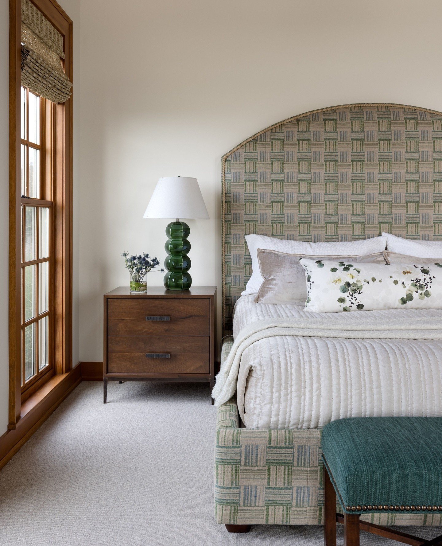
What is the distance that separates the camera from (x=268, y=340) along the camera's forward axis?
1854 mm

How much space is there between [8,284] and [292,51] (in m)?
2.48

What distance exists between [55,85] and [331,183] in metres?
1.91

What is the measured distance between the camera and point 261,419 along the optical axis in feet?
5.46

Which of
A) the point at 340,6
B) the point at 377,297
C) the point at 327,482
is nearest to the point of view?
the point at 327,482

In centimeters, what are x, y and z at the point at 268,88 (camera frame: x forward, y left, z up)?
(331, -34, 132)

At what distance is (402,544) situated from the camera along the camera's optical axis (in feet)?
5.25

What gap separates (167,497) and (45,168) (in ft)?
7.07

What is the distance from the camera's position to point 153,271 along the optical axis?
3379 mm

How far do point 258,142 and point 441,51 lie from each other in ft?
4.78

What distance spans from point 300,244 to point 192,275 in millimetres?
815

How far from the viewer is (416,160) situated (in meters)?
3.26

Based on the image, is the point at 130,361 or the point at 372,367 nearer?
the point at 372,367

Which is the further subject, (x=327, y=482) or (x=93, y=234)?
(x=93, y=234)

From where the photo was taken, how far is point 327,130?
3.26 metres

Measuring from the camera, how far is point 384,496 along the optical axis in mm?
1229

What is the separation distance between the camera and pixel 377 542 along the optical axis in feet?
5.34

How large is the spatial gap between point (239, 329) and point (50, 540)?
4.09 feet

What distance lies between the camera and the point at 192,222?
11.0 ft

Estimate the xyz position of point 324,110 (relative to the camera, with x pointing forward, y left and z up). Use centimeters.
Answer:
(326, -73, 115)

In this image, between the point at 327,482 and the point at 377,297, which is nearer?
the point at 327,482

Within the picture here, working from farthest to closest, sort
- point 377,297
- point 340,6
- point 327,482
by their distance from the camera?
point 340,6 → point 377,297 → point 327,482

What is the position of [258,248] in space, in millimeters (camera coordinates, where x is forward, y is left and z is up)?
(3105, -255, 164)
